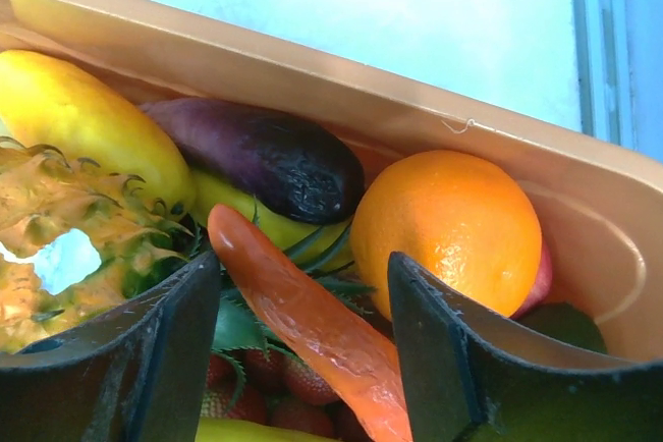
Input: Held up as a printed transparency and seen from its printed side, which side of the orange located at [448, 218] would the red-orange pepper located at [312, 321] be on, left or right?
Output: left
Input: The gripper is over the orange located at [448, 218] and must go to the pineapple located at [6, 239]. Which way across the image should it move, right or left?
Output: left
Input: Setting something down next to the red-orange pepper located at [312, 321] but not between the pineapple located at [6, 239] and the red-orange pepper located at [312, 321], which side of the red-orange pepper located at [312, 321] should it go, right or left?
Output: right
